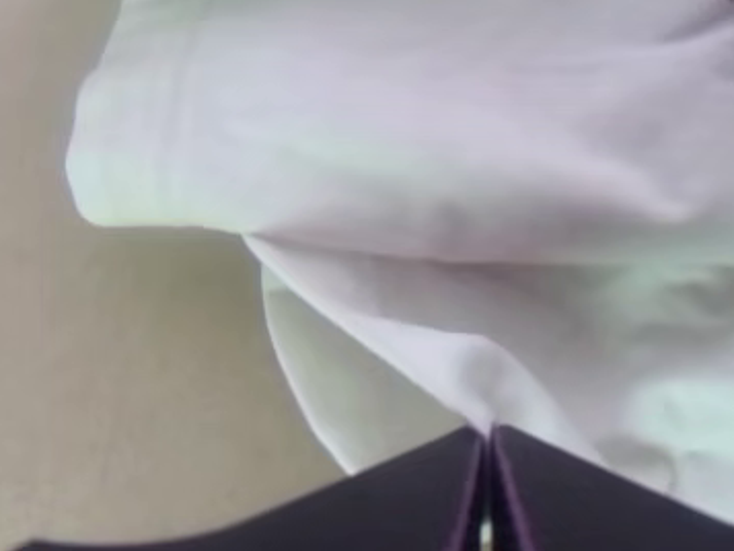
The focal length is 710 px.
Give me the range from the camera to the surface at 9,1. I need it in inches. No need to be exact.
8 inches
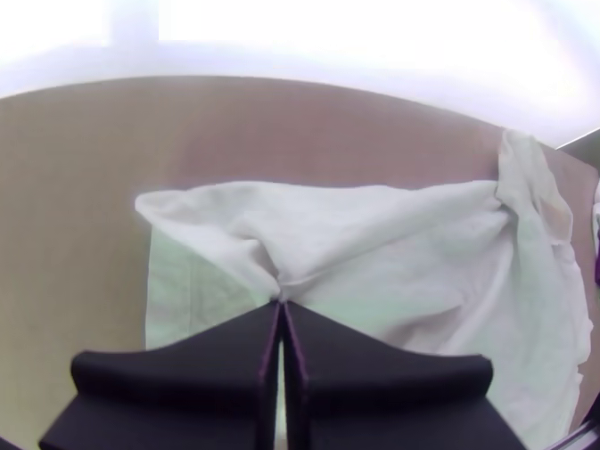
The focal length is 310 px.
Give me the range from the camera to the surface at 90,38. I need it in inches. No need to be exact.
13 inches
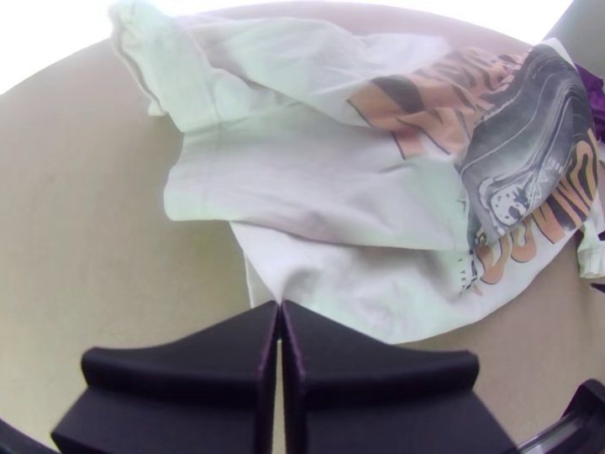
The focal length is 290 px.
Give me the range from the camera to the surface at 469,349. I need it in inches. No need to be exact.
8 inches
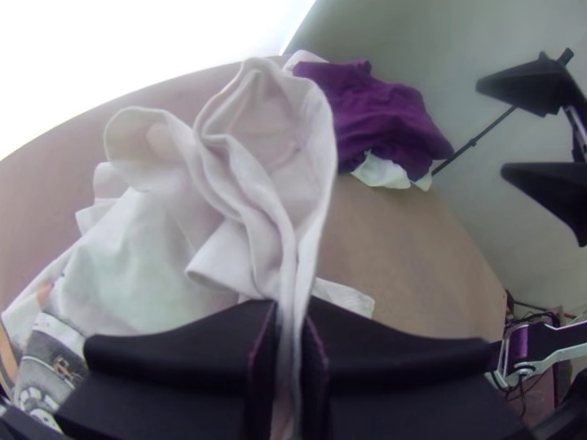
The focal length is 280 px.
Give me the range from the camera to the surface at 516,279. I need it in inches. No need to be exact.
51 inches
